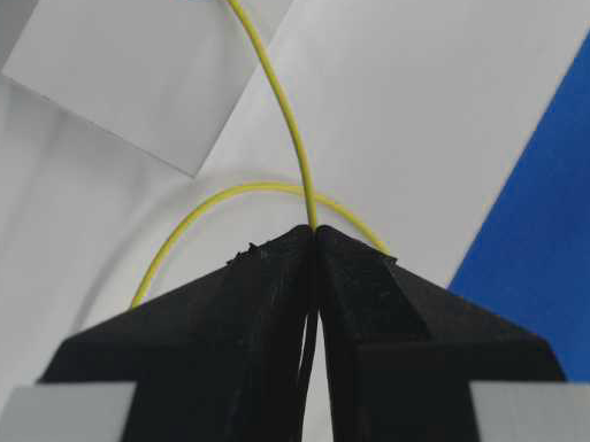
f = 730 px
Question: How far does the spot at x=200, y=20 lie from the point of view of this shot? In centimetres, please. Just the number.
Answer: 19.5

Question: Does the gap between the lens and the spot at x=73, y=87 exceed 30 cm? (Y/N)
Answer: N

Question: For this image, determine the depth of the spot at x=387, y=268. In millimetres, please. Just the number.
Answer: 119

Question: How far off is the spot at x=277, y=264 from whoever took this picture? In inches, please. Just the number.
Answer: 4.6

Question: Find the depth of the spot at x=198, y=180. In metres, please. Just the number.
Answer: 0.211

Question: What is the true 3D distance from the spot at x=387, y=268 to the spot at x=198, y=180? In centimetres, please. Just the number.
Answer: 10.3

